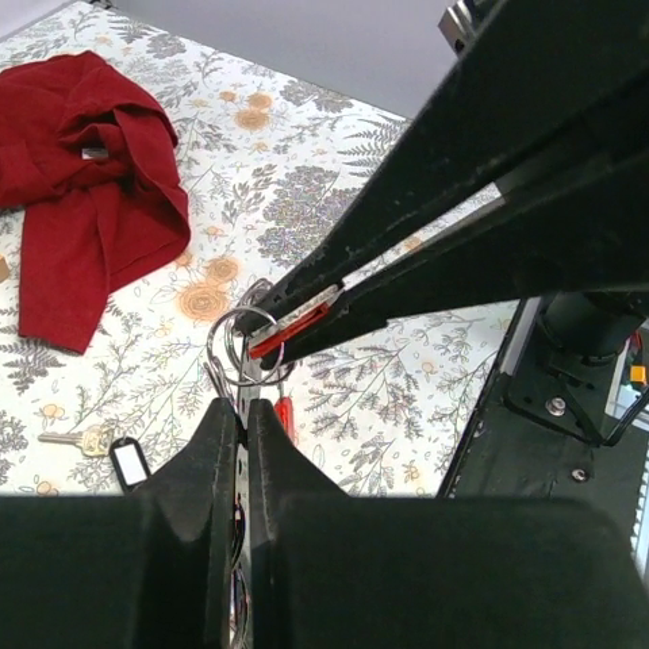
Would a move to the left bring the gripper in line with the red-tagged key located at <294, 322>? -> nope
